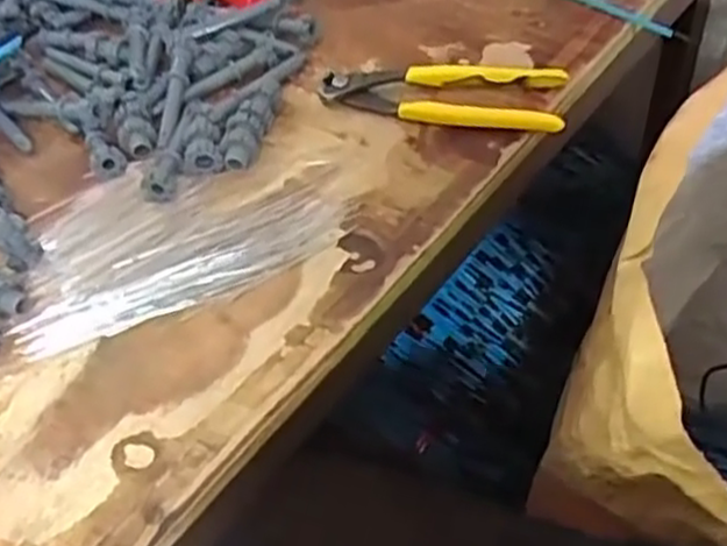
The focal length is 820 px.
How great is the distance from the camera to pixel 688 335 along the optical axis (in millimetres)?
976

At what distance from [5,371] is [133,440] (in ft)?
0.307

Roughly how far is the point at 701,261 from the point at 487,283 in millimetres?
237

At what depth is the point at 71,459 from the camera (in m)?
0.437

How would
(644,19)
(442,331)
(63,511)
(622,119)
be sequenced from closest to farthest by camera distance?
(63,511)
(644,19)
(622,119)
(442,331)

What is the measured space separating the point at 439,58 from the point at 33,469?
38.7 centimetres

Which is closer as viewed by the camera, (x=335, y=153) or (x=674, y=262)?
(x=335, y=153)

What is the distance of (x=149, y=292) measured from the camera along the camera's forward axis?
1.643 ft

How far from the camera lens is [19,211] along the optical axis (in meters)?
0.564

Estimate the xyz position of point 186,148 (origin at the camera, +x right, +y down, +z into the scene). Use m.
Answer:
(-0.113, -0.079, 0.548)

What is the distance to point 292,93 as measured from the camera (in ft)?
1.971

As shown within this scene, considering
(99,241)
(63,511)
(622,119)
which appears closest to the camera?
(63,511)

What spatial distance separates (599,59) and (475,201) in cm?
15.7

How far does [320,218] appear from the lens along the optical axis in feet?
1.709

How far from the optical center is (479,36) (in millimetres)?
626

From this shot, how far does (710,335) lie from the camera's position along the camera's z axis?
969 millimetres

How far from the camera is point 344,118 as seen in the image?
575mm

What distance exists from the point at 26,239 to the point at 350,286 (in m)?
0.205

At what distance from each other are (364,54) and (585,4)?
17.1 centimetres

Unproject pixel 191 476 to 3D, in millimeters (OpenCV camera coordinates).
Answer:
(-87, 104, 417)

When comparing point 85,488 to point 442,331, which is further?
point 442,331

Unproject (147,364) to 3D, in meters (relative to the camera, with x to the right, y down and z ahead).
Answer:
(-0.122, 0.053, 0.472)

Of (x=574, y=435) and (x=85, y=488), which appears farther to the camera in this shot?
(x=574, y=435)
